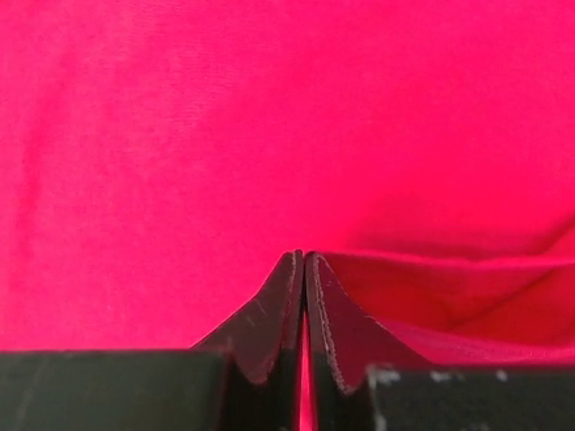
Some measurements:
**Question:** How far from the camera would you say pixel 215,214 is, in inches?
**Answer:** The camera sees pixel 215,214 at a depth of 7.5in.

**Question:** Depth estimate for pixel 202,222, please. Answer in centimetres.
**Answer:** Pixel 202,222 lies at roughly 19.3cm from the camera.

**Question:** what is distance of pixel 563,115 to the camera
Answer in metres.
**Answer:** The camera sees pixel 563,115 at a depth of 0.148m.

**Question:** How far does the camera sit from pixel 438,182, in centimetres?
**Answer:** In this image, the depth of pixel 438,182 is roughly 16.3cm.

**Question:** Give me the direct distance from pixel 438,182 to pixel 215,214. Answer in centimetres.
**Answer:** The distance of pixel 438,182 from pixel 215,214 is about 8.0cm.

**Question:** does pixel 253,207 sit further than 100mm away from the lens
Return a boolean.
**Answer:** True

